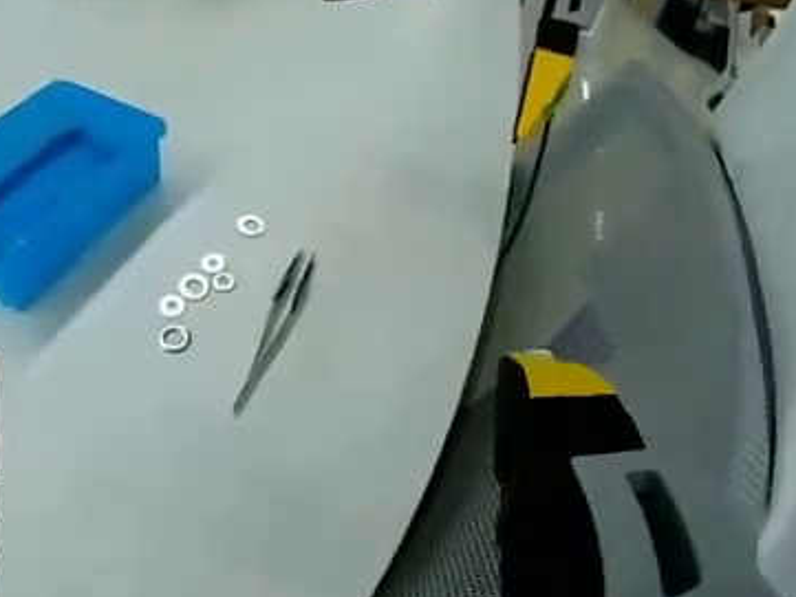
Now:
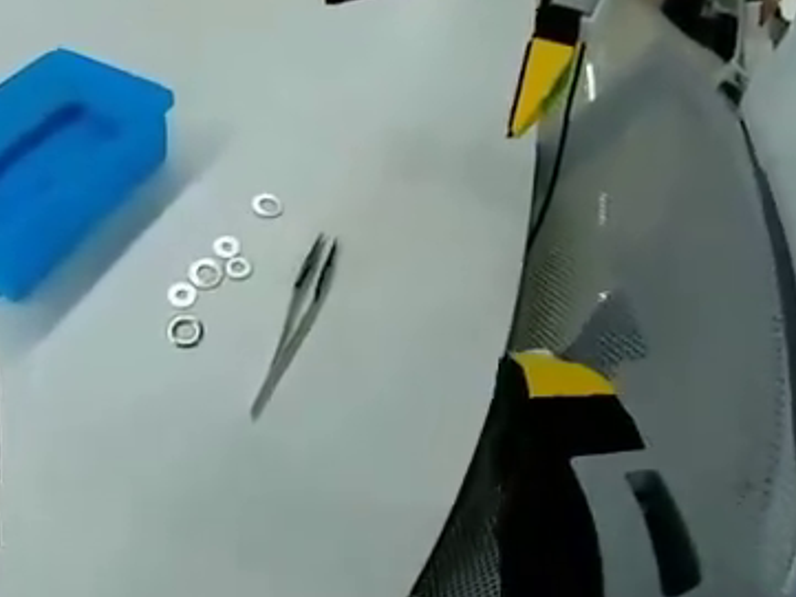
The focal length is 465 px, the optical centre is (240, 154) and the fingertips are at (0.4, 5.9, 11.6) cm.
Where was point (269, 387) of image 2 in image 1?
[249, 391]
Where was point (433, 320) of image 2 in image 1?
[403, 330]
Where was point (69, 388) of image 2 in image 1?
[68, 390]
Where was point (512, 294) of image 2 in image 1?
[481, 305]
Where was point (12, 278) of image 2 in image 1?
[18, 290]
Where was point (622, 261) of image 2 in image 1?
[592, 270]
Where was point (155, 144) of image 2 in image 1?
[149, 168]
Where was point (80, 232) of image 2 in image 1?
[80, 248]
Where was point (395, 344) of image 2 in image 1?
[367, 352]
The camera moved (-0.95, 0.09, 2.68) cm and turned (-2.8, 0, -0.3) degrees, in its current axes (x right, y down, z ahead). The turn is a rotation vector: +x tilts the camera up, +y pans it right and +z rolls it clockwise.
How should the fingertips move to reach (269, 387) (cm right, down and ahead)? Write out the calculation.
Match in image 1: (249, 391)
Lens distortion: large, but it has little effect on this depth
With the camera's turn undone = (249, 391) rotated by (2.8, 0, 0.3) degrees = (248, 363)
Disparity in y = 363 - 387 = -24 px
Pixels from centre = 363 - 154 = 209 px
Depth = (focal length × move down - pixels from centre × move ahead) / disparity = (465 × 0.09 - 209 × 2.68) / (-24) = (41.85 - 560.12) / (-24) = -518.27 / (-24) = 21.6 cm
Right of the camera ≈ 1.5 cm
Down from the camera ≈ 12.0 cm
From the fingertips = (right, down, depth) - fingertips = (1.5, 12.0, 21.6) - (0.4, 5.9, 11.6) = (1.1, 6.1, 10.0) cm
Is that point where the fingertips would close? no
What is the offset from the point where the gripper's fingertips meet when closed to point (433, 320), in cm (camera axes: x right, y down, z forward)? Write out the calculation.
Match in image 1: (403, 330)
Lens distortion: too large to triangulate
Estimated depth ≈ 23.8 cm
Right of the camera ≈ 11.1 cm
Down from the camera ≈ 9.6 cm
From the fingertips = (right, down, depth) - fingertips = (11.1, 9.6, 23.8) - (0.4, 5.9, 11.6) = (10.7, 3.7, 12.2) cm
Is that point where the fingertips would close? no
